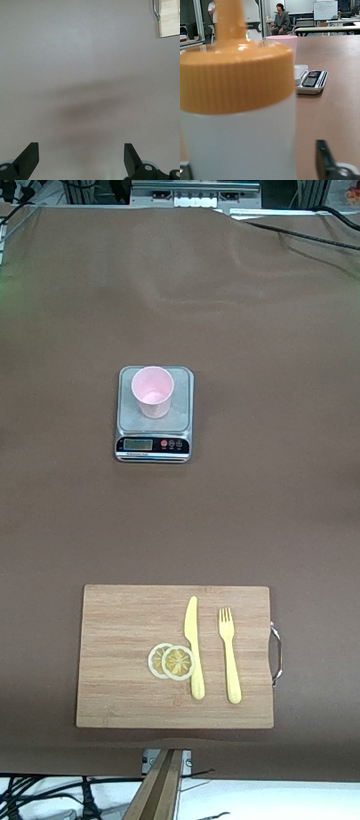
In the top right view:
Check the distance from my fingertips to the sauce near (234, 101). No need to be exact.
0.09 meters

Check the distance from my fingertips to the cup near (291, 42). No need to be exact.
0.36 meters

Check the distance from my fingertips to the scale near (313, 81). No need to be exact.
0.34 meters

